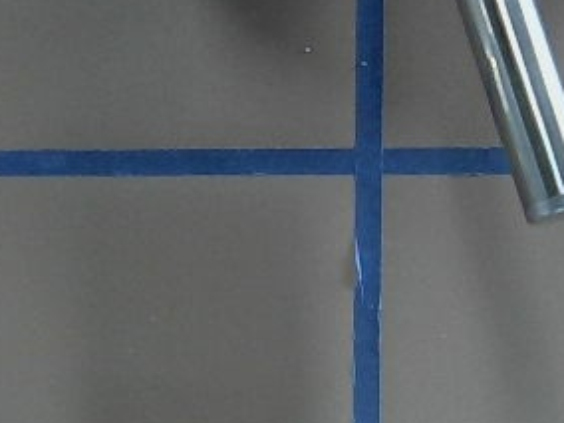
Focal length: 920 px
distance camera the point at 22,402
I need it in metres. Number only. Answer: 0.36
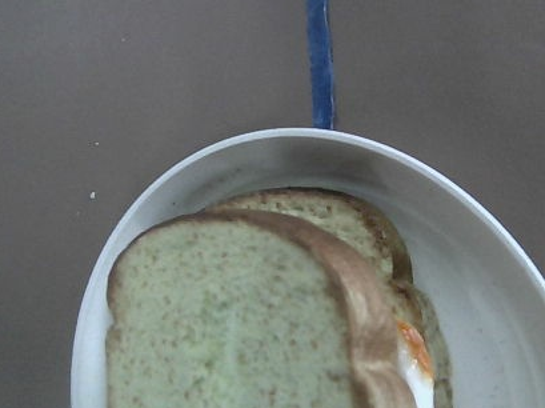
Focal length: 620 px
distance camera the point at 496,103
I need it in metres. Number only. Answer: 0.21
